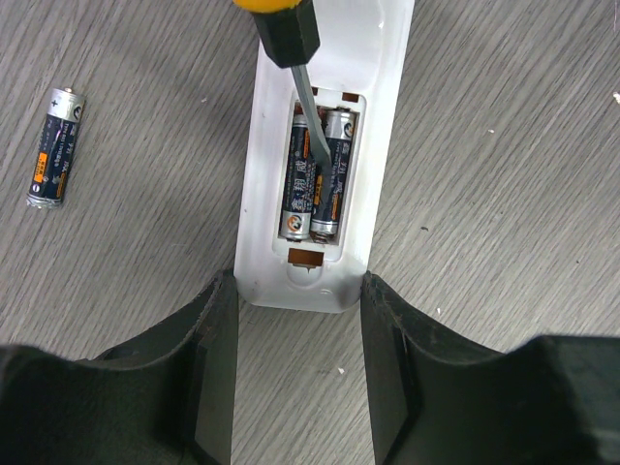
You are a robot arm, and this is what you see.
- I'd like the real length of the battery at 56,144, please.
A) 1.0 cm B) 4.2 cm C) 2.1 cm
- B
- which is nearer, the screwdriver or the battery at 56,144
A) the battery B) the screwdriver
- B
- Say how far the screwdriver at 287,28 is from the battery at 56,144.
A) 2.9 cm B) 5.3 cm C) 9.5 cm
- C
